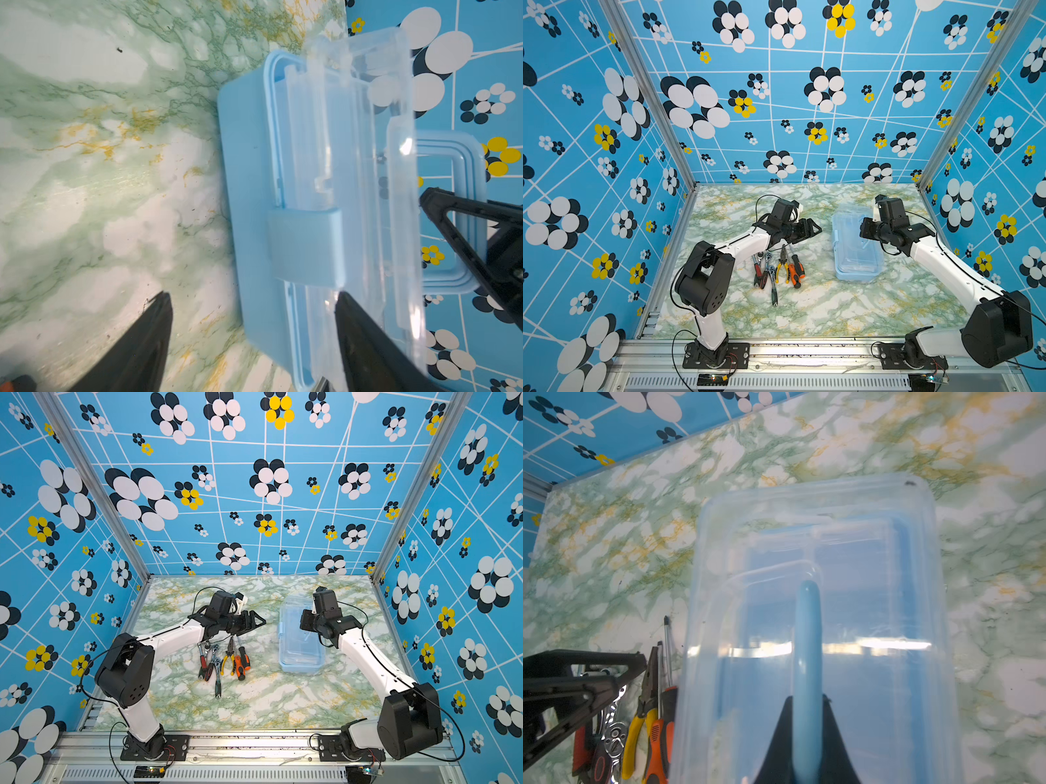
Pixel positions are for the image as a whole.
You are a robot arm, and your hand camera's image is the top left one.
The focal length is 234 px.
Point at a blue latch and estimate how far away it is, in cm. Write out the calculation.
Location: (305, 247)
Edge pixels: (307, 211), (307, 285)
Apparent span = 285 - 211 = 74 px
Actual span ≈ 5.0 cm
Distance = focal length * actual span / apparent span = 234 * 5.0 / 74 = 15.8 cm
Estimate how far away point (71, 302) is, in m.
0.146
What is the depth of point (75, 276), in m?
0.148
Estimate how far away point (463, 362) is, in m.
0.565
